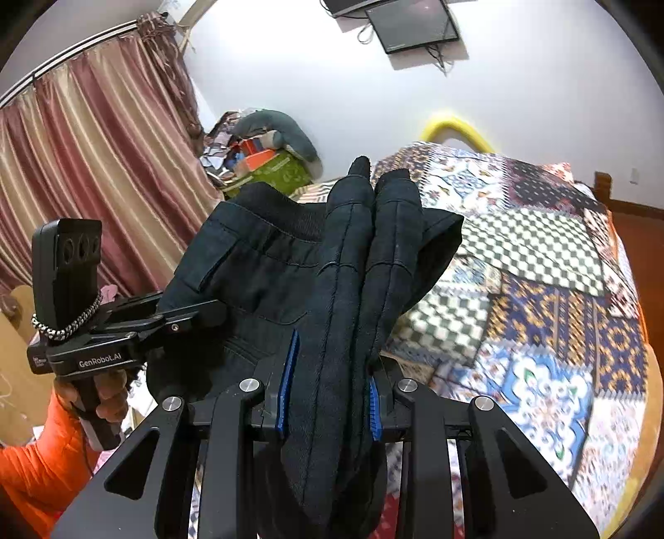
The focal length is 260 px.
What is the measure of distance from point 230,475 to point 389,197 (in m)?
0.119

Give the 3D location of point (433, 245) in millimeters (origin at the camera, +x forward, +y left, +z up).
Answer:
(127, -58, 16)

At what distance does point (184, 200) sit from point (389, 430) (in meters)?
1.863

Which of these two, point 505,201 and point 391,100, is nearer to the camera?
point 505,201

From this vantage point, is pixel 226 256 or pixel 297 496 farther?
pixel 226 256

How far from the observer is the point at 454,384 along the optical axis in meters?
0.236

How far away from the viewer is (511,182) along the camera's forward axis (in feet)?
1.410

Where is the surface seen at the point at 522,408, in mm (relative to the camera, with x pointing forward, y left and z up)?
(180, -207, -138)

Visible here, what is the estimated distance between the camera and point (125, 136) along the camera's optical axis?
115.2 centimetres

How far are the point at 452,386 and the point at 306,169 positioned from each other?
5.873 feet

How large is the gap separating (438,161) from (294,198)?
0.716 m

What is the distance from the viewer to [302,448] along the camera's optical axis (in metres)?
0.068

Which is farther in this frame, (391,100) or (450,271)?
(391,100)

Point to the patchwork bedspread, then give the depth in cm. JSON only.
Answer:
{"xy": [540, 290], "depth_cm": 26.1}

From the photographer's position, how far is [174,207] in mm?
1488

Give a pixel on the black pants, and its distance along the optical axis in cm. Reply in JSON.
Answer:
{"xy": [332, 270], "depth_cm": 9.7}

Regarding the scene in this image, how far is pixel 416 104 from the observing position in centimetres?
109.1

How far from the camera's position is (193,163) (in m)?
1.572

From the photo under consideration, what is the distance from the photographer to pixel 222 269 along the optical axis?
0.552ft
